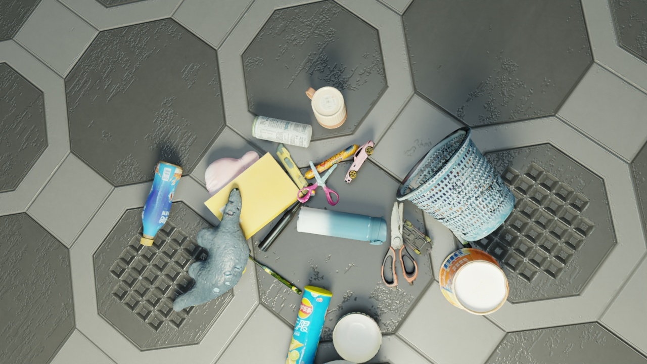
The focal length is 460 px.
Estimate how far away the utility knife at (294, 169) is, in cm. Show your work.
Edge pixels: (277, 145), (304, 187)
Physical size across the view ≈ 12.7 cm
Apparent size = √((304 − 277)² + (187 − 145)²) = 50 px
Depth = focal length × physical size ÷ apparent size = 460 × 12.7 ÷ 50 = 116.8 cm
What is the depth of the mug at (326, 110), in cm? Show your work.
Edge pixels: (327, 86), (327, 128)
Physical size across the view ≈ 10.6 cm
Apparent size = 128 − 86 = 42 px
Depth = focal length × physical size ÷ apparent size = 460 × 10.6 ÷ 42 = 116.1 cm
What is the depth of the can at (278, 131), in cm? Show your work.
Edge pixels: (252, 125), (311, 136)
Physical size across the view ≈ 15.4 cm
Apparent size = √((311 − 252)² + (136 − 125)²) = 60 px
Depth = focal length × physical size ÷ apparent size = 460 × 15.4 ÷ 60 = 118.1 cm
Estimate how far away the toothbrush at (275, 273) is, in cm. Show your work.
Edge pixels: (248, 256), (301, 293)
Physical size across the view ≈ 16.3 cm
Apparent size = √((301 − 248)² + (293 − 256)²) = 65 px
Depth = focal length × physical size ÷ apparent size = 460 × 16.3 ÷ 65 = 115.4 cm
